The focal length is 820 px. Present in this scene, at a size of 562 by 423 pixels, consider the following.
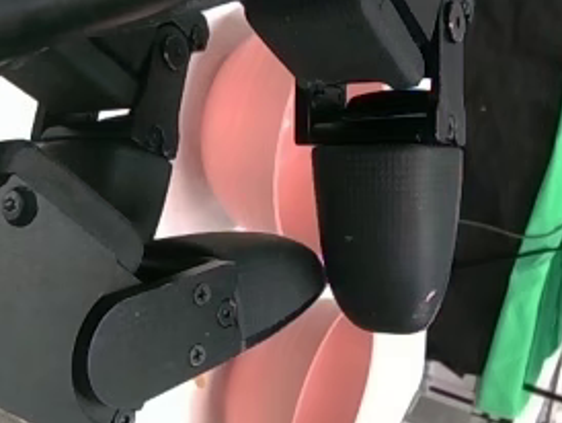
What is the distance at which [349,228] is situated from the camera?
0.470 feet

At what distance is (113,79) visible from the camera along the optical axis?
0.124m

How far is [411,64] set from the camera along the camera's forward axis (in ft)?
0.437

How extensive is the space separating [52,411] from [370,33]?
0.070m

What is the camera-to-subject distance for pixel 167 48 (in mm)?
131

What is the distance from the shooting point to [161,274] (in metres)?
0.113

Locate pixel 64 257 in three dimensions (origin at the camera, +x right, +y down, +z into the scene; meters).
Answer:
(-0.025, 0.005, 0.097)

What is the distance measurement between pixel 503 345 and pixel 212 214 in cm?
78.0

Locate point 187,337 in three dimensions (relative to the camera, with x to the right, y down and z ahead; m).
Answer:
(-0.013, 0.017, 0.116)

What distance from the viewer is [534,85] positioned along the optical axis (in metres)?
0.895

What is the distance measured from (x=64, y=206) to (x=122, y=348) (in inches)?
0.76

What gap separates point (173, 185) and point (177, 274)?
0.861 feet

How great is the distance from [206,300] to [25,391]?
0.099 feet

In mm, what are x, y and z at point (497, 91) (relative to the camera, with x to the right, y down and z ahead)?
(250, -139, 916)

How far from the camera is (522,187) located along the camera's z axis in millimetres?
965

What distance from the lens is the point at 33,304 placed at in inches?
3.72

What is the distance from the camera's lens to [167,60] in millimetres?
131
